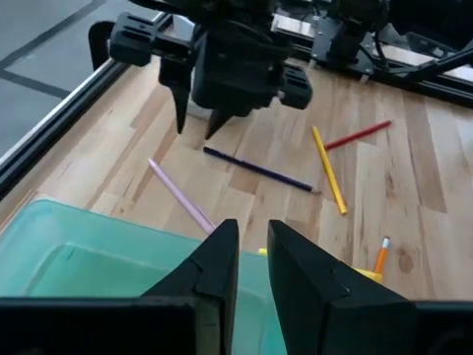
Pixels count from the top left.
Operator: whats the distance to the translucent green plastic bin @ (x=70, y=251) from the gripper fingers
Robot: 0.291 meters
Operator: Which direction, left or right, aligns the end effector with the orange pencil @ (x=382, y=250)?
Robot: Right
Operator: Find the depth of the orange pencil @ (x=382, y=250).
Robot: 0.386 meters
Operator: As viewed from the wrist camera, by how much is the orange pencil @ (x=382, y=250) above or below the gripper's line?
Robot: Down by 0.157 meters
